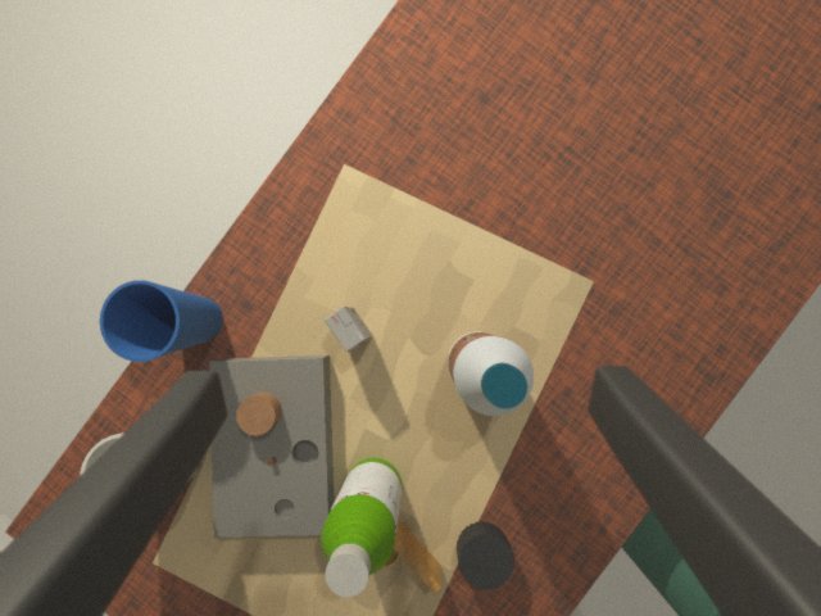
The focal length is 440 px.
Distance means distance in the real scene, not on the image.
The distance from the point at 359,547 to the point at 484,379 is 15.2 centimetres.
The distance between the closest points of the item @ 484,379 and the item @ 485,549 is 13.5 centimetres.
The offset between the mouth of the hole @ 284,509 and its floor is 0.7 centimetres.
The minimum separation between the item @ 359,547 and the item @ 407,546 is 0.8 centimetres.
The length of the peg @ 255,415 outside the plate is 2.0 centimetres.
